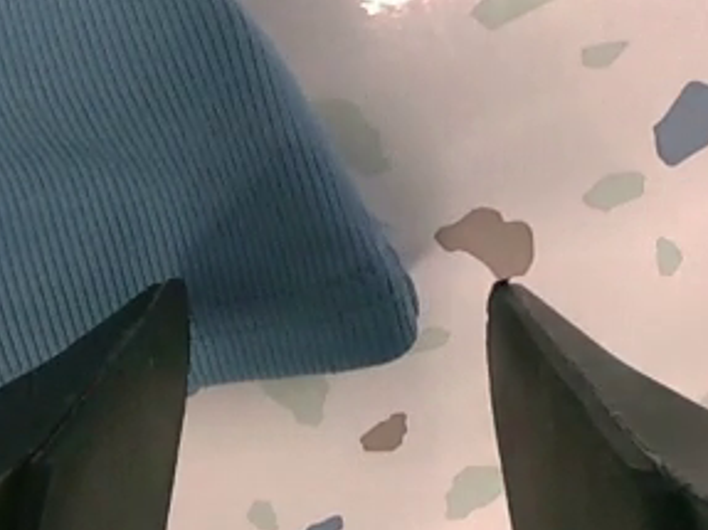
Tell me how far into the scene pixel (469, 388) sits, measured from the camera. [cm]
18.8 centimetres
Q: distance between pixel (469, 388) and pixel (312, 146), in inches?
2.5 inches
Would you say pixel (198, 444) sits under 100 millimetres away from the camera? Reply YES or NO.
NO
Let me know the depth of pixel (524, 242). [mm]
175 millimetres
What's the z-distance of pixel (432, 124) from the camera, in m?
0.161 metres
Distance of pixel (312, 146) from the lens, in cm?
15.1 centimetres
